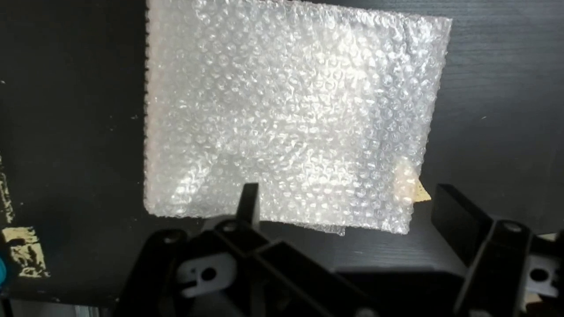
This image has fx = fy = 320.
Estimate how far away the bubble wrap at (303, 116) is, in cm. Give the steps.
True size ~ 30.0 cm
Edge pixels: (144, 99), (429, 130)
Size in pixels = sqrt((429 - 144)**2 + (130 - 99)**2) = 287 px
Depth = focal length * true size / size in pixels = 320 * 30.0 / 287 = 33.4 cm
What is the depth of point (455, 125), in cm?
32.5
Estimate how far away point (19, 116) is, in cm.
38.2
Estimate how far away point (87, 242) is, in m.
0.408
